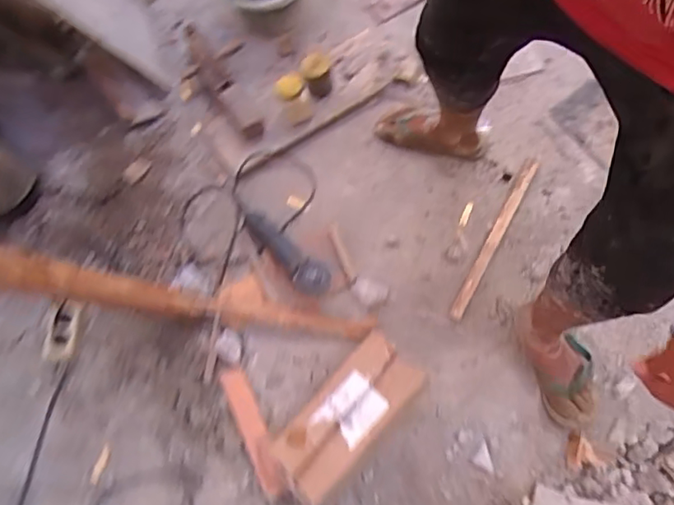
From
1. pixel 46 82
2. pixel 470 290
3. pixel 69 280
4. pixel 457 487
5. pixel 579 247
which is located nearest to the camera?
pixel 579 247

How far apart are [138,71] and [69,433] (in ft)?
2.914

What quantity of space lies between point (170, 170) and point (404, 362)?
760 mm

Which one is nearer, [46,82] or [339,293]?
[339,293]

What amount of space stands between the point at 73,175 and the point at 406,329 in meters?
0.838

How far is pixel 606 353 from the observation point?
1174mm

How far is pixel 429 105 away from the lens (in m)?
1.436

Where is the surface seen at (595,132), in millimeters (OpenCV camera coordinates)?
(624, -291, 1346)

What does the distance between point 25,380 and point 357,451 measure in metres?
0.664

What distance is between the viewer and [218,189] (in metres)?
1.419

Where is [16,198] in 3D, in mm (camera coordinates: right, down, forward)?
(-682, -115, 1253)

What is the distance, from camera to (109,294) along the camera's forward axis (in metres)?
1.064

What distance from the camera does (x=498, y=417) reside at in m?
1.151

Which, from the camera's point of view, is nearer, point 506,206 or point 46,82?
point 506,206

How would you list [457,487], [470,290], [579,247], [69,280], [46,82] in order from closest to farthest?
[579,247] → [69,280] → [457,487] → [470,290] → [46,82]

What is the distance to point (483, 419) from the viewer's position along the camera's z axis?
114.7 centimetres

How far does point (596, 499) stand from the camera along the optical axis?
108.4 centimetres

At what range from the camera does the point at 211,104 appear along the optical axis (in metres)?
1.505

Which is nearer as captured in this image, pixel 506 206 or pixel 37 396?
pixel 37 396

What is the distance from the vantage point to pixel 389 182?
53.57 inches

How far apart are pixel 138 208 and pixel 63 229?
164mm

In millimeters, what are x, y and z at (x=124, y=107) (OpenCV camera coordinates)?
(-530, -364, 1460)

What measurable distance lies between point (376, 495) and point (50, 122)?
113.2cm
